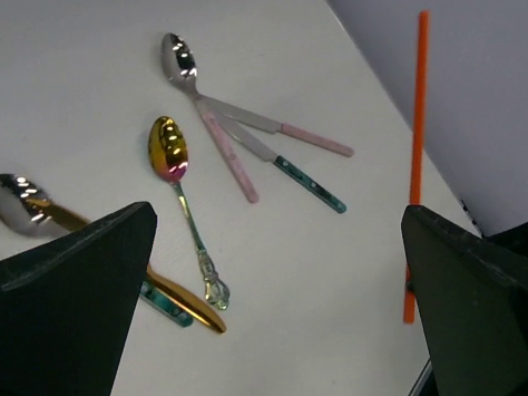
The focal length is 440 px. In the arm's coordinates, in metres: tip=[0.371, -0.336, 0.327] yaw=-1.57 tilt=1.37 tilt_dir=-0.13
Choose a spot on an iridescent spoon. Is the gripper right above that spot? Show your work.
Iridescent spoon: at (166, 144)
Going straight down, the gripper lands at: (93, 306)
Error right in the picture ≈ 0.032 m
Error up in the picture ≈ 0.154 m
Picture right, in the arm's axes = (cos(yaw), sin(yaw)) = (cos(-1.57), sin(-1.57)) = (0.001, -1.000)
Picture up, in the arm's axes = (-sin(yaw), cos(yaw)) = (1.000, 0.001)
Move = error right × picture right + error up × picture up = 0.032 × (0.001, -1.000) + 0.154 × (1.000, 0.001) = (0.154, -0.032) m
Goal = tip + move = (0.371, -0.336) + (0.154, -0.032) = (0.525, -0.368) m
Distance to move = √(0.154² + (-0.032)²) = 0.157 m
Lined up (within 0.02 m)? 0.157 ≥ 0.02, so no
